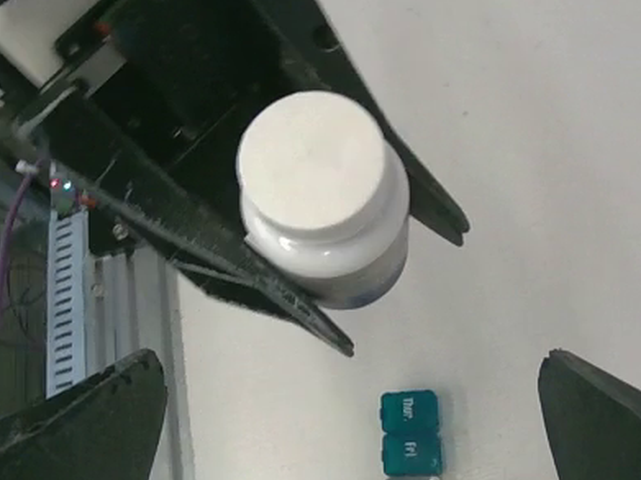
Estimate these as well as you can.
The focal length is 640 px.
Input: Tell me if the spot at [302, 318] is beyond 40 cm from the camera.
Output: No
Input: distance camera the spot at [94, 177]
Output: Roughly 19.9 cm
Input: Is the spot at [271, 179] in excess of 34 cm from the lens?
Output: No
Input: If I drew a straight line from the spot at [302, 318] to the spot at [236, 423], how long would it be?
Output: Roughly 29.9 cm
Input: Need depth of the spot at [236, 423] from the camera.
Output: Roughly 48.3 cm
